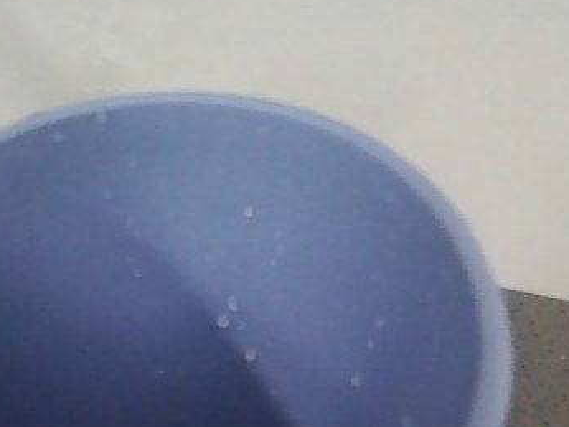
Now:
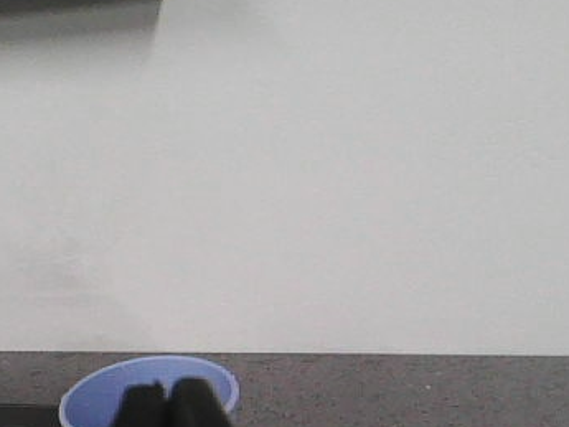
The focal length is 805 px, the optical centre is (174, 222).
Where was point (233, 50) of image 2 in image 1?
out of view
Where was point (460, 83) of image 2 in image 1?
out of view
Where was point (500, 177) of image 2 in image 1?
out of view
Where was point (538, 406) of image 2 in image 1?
out of view
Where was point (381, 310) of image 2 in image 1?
[532, 233]
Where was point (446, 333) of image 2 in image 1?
out of view
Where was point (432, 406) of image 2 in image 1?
out of view
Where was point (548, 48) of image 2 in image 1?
out of view
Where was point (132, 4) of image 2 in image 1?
out of view
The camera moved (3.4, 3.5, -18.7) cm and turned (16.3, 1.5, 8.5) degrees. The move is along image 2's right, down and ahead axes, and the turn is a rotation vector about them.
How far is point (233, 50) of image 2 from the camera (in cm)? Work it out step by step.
In image 1: out of view, so can't triangulate
Estimated depth ≈ 58.8 cm
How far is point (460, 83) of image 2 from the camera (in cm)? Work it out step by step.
In image 1: out of view, so can't triangulate
Estimated depth ≈ 56.0 cm
